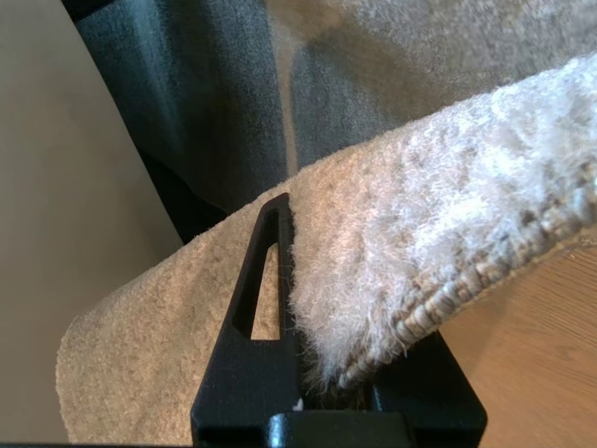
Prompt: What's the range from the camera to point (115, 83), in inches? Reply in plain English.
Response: Seen from the camera, point (115, 83) lies at a depth of 22.1 in.

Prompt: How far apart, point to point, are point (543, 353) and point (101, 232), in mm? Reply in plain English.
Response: The distance from point (543, 353) to point (101, 232) is 342 mm.

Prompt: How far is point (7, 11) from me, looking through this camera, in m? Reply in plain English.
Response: The camera sees point (7, 11) at a depth of 0.194 m.

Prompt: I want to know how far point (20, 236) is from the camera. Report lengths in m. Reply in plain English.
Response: The depth of point (20, 236) is 0.228 m.

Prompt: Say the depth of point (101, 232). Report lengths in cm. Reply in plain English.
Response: In camera coordinates, point (101, 232) has a depth of 27.2 cm.

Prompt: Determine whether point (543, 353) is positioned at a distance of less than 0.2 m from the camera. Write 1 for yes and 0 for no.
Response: 0

